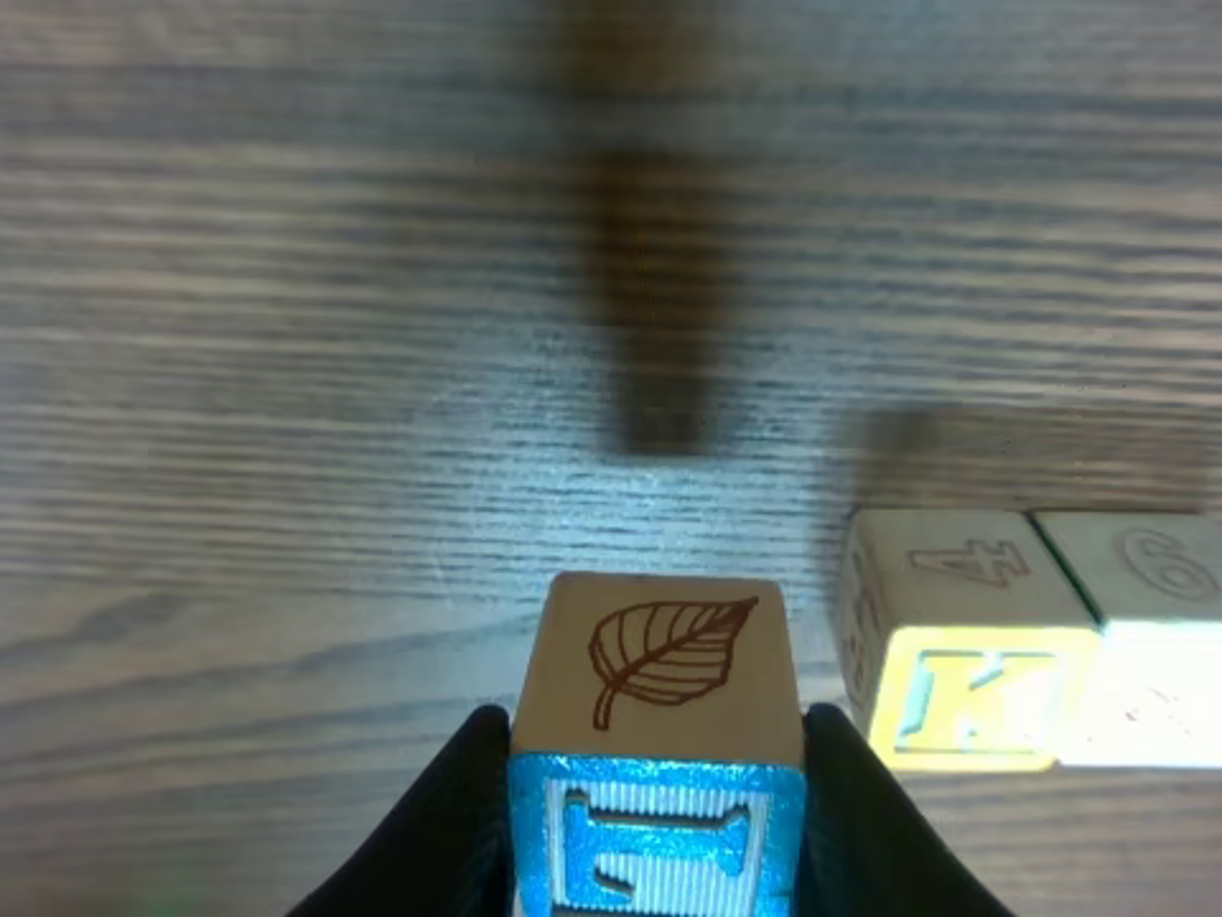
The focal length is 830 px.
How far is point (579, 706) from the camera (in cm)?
8.4
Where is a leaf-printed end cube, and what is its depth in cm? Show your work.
Position in the image: (655, 729)
Edge pixels: (512, 745), (800, 745)
Apparent size = 800 - 512 = 288 px
True size ≈ 2.8 cm
Distance = focal length · true size / apparent size = 830 · 2.8 / 288 = 8.1 cm
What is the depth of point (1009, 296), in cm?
12.4
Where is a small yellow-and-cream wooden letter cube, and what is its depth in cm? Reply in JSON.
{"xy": [961, 615], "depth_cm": 11.9}
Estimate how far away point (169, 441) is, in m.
0.14
